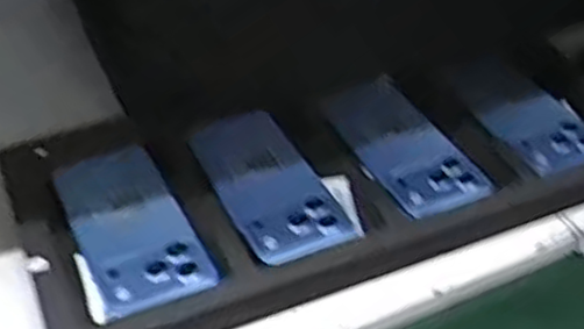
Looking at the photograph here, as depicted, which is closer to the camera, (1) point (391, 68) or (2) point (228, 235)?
(2) point (228, 235)

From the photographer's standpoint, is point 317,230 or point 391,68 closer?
point 317,230

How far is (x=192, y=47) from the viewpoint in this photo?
0.691 meters

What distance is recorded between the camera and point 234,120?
26.55 inches

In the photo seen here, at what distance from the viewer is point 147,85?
2.256ft

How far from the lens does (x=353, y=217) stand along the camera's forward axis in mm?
607

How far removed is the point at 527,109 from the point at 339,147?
0.500 ft

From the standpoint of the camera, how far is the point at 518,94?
27.15 inches

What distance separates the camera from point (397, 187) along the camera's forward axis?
62.3 centimetres

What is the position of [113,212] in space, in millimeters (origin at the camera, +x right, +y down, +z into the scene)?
(-131, 35, 626)

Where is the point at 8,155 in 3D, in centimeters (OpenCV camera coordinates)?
(-21.3, -0.7, 64.9)

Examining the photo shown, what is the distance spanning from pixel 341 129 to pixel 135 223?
17.9 cm

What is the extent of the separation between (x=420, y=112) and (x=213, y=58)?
17.3 centimetres

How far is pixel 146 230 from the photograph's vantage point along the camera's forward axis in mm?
606

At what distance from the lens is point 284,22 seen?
0.708 meters

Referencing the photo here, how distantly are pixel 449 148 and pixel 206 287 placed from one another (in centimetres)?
21.6

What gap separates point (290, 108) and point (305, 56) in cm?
5.1

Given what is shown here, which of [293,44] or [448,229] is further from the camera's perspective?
[293,44]

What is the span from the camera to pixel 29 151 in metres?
0.653

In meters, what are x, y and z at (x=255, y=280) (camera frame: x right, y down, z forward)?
(-0.025, 0.078, 0.567)

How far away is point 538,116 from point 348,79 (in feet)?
0.516
